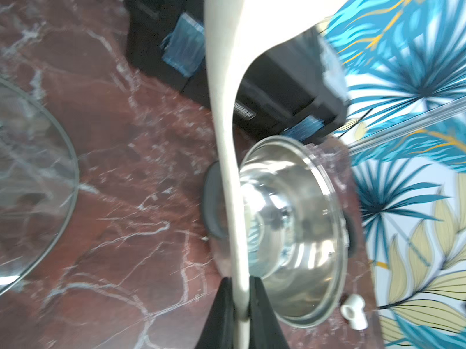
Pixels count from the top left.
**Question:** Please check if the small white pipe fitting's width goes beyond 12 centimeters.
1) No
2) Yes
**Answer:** 1

